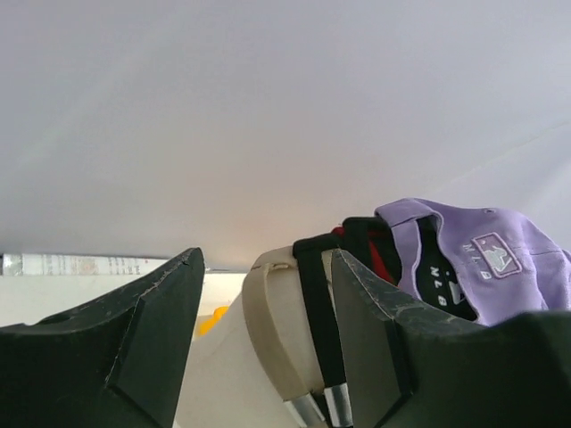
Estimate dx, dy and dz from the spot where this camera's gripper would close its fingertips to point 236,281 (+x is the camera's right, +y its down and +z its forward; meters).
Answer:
(-0.098, 0.141, 0.719)

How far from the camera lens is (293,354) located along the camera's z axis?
0.692 feet

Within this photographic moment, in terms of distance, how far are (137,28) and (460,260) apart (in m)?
0.28

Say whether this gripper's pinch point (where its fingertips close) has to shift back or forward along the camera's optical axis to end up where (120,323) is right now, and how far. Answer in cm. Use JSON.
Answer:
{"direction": "back", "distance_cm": 7.4}

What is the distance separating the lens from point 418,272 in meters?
0.22

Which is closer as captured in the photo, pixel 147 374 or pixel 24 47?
pixel 147 374

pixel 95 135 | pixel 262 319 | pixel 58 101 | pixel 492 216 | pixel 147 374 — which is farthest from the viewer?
pixel 95 135

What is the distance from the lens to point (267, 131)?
1.401 ft

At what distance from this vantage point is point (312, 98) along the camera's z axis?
0.40 m

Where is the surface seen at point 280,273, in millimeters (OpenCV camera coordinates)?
(1, 38, 238)

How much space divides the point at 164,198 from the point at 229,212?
14.3 cm

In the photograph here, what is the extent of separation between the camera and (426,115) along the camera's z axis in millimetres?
537

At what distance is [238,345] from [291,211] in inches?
19.21

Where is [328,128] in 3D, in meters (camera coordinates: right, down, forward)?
(0.067, -0.120, 0.472)

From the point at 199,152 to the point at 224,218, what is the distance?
21.9 centimetres

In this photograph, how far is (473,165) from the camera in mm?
876

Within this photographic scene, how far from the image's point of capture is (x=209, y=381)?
26.6 centimetres

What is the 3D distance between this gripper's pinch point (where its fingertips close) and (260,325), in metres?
0.08

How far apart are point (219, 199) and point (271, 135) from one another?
0.15 m

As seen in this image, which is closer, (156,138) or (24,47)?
(24,47)

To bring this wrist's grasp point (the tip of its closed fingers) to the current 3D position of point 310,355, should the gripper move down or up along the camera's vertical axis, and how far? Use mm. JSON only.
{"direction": "down", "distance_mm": 66}

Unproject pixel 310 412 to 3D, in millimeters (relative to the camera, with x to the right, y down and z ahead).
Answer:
(18, 114, 203)

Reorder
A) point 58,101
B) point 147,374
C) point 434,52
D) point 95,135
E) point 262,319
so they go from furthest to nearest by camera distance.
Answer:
1. point 434,52
2. point 95,135
3. point 58,101
4. point 262,319
5. point 147,374

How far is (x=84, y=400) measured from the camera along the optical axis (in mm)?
64

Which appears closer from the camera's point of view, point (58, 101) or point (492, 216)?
point (492, 216)

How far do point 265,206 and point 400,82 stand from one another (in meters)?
0.31

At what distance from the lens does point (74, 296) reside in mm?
499
